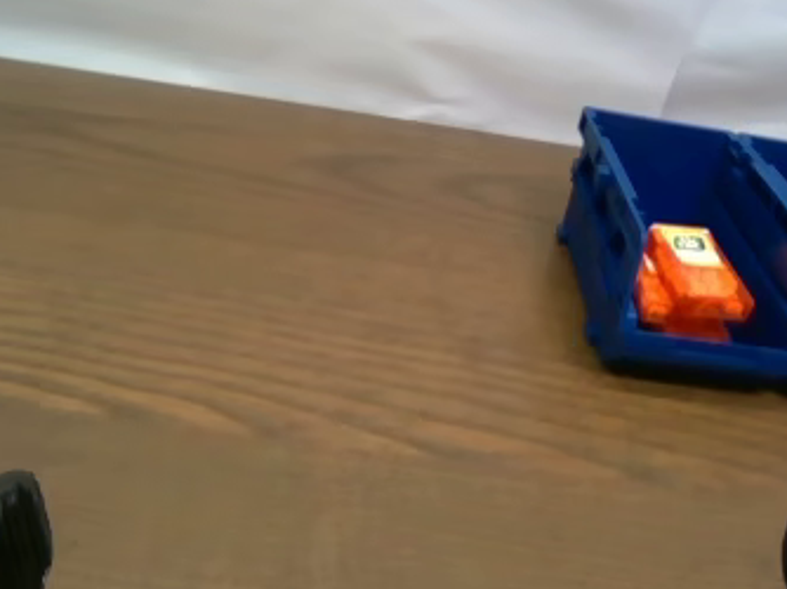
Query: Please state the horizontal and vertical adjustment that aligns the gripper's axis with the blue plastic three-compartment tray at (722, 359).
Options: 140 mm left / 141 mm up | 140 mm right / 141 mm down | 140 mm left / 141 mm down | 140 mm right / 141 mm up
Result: 140 mm right / 141 mm down
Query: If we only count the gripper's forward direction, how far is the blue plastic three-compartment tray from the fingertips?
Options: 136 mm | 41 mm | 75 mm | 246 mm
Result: 246 mm
